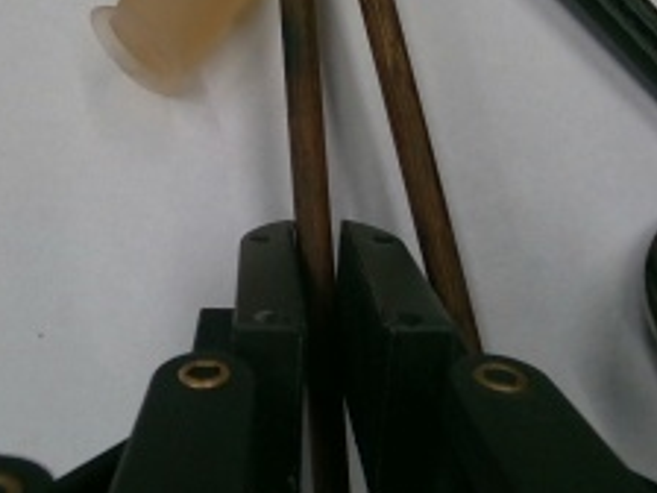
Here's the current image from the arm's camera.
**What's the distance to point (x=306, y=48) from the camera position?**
113 millimeters

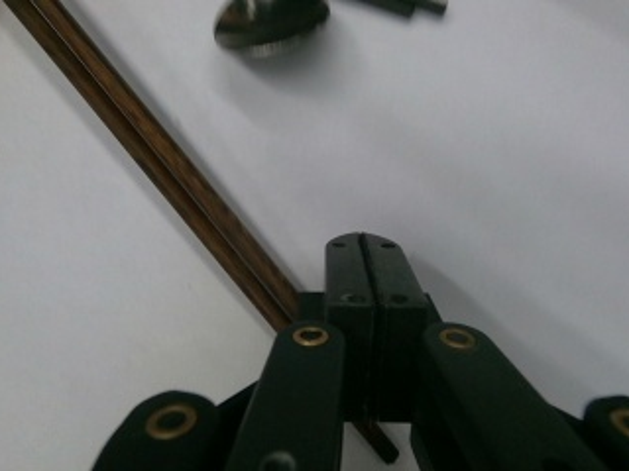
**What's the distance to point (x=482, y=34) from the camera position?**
139 millimeters

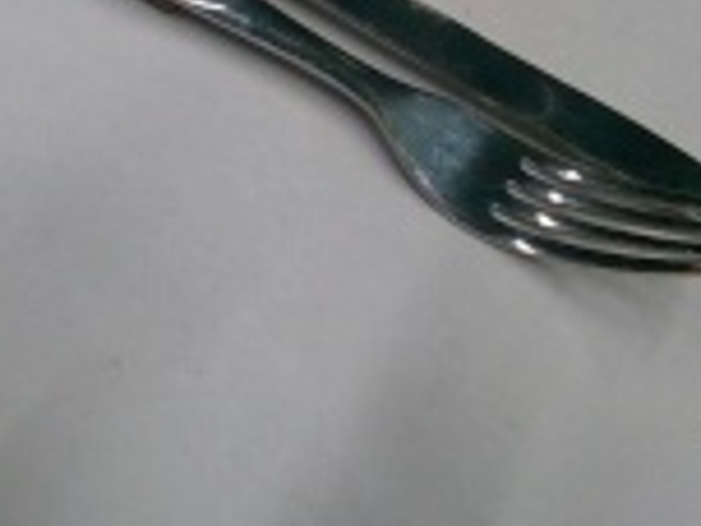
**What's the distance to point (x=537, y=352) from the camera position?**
162 millimeters

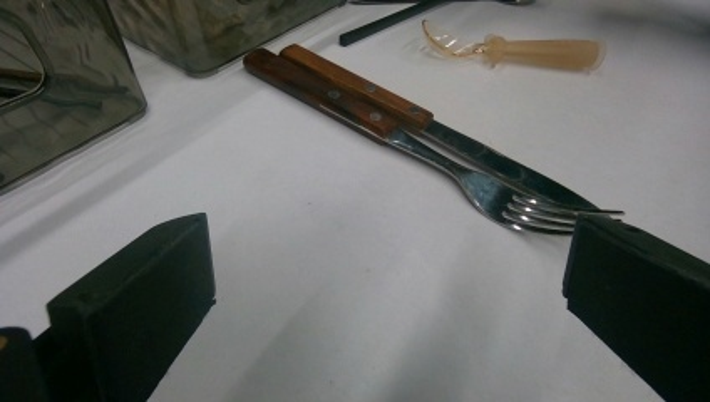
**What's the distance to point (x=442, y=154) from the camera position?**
183 millimeters

